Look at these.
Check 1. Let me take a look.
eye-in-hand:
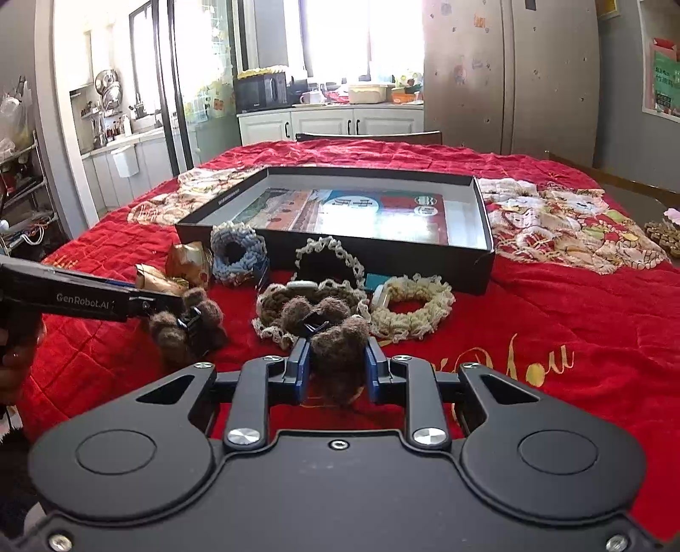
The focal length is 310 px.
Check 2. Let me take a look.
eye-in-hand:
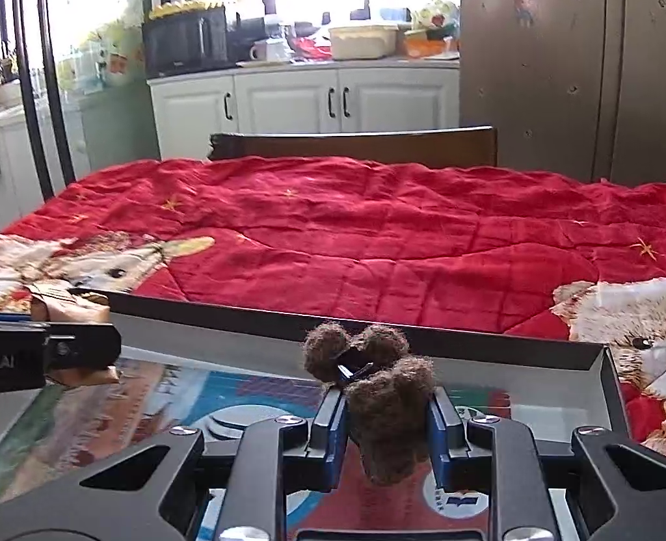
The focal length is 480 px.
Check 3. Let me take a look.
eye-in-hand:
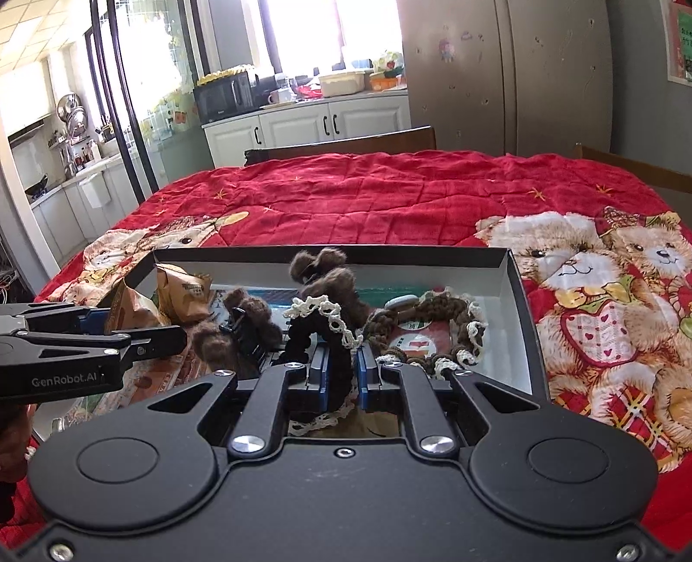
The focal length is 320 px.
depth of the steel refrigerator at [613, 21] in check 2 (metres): 0.988
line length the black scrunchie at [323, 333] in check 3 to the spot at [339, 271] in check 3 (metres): 0.045
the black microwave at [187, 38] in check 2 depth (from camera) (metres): 1.818
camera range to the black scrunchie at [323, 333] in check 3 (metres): 0.145
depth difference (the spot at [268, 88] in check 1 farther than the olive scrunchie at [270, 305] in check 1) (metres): 1.695
